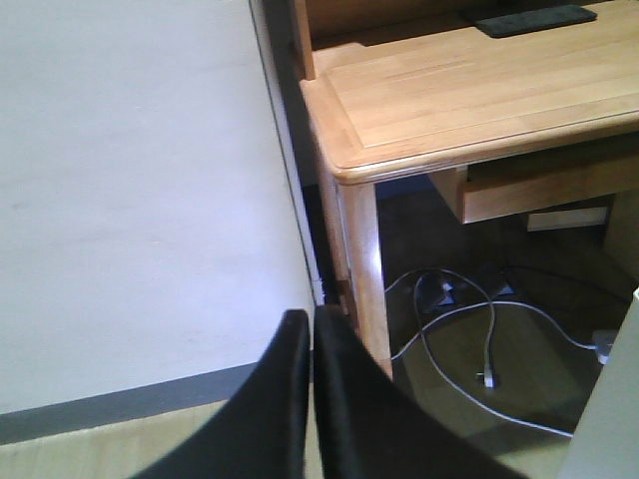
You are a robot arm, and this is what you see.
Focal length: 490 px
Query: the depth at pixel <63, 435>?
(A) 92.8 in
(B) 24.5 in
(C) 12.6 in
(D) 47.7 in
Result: D
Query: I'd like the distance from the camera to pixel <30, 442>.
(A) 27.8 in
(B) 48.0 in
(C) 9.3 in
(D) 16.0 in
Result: B
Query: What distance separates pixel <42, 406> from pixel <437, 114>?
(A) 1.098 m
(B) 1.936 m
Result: A
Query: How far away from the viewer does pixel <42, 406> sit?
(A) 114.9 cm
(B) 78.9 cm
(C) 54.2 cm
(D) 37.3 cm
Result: A
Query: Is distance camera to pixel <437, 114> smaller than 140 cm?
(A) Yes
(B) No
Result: A
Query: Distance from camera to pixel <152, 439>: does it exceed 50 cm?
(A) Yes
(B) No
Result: A
